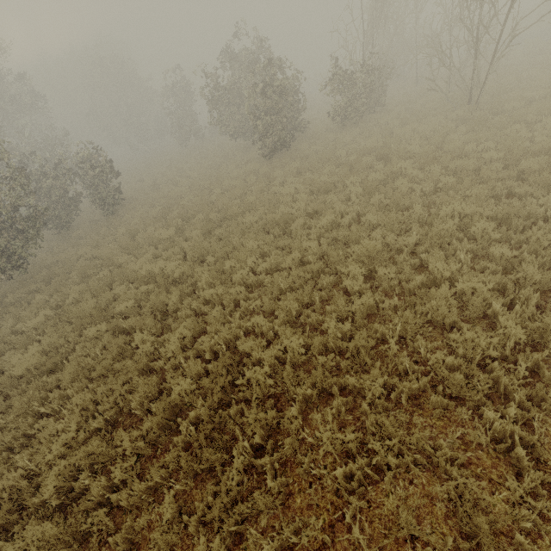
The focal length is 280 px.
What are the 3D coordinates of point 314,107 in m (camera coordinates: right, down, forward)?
(3.91, -16.79, 27.48)

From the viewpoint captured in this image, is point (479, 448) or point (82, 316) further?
point (82, 316)

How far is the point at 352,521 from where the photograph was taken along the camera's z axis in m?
3.43

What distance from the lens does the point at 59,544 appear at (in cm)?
399

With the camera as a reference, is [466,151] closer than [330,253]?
No

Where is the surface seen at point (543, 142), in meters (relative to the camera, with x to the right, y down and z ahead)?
(8.07, -4.00, 8.29)

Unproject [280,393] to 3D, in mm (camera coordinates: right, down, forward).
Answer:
(88, 2189, 5094)

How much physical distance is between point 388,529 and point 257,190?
1266cm

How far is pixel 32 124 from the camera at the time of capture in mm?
25906

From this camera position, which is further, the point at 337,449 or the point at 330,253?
the point at 330,253

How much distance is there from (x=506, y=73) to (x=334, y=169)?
1383 cm

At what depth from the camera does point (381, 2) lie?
16141mm

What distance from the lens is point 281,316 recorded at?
615 centimetres

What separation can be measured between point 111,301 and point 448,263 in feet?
32.2

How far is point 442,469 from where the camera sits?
3521 mm

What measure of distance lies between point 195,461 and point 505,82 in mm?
21706

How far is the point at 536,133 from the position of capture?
9.41 metres

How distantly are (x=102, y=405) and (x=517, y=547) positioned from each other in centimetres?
673

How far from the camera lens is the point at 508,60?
18.8m

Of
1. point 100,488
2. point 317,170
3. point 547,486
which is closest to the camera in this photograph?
point 547,486

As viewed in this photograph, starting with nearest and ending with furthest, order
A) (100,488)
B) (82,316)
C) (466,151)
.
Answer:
(100,488), (82,316), (466,151)

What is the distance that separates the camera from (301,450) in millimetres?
4250

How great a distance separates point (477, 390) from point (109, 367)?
24.0ft
